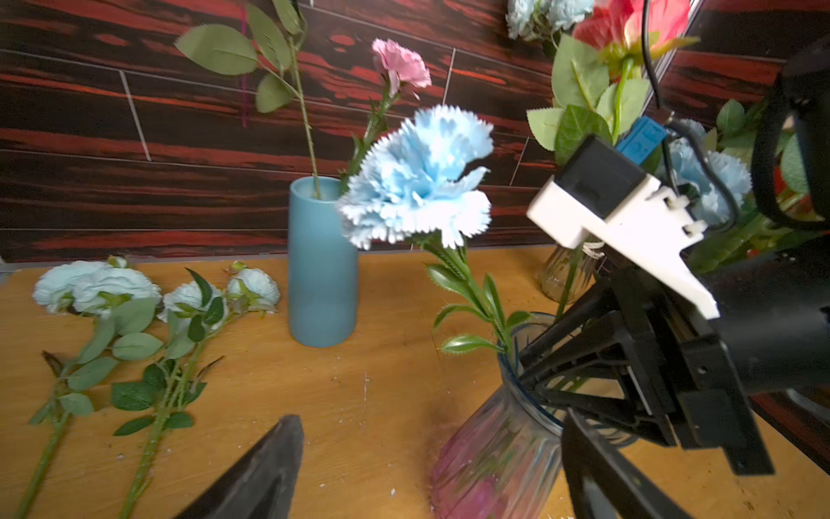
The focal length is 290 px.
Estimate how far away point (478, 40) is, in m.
0.494
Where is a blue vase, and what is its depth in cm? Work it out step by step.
Location: (321, 253)
Opposite edges: (323, 177), (323, 347)
Span in the image = 347 − 177 = 170 px
True span ≈ 22.0 cm
Distance = focal length × true span / span in the image = 290 × 22.0 / 170 = 37.5 cm
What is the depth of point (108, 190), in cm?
42.3
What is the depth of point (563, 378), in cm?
18.5
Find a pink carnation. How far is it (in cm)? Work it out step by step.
Location: (399, 62)
Opposite edges: (378, 69), (421, 57)
Span in the image = √((421 − 378)² + (69 − 57)²) = 45 px
True span ≈ 5.1 cm
Distance = focal length × true span / span in the image = 290 × 5.1 / 45 = 32.9 cm
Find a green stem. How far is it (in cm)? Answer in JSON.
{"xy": [298, 83], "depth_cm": 33.0}
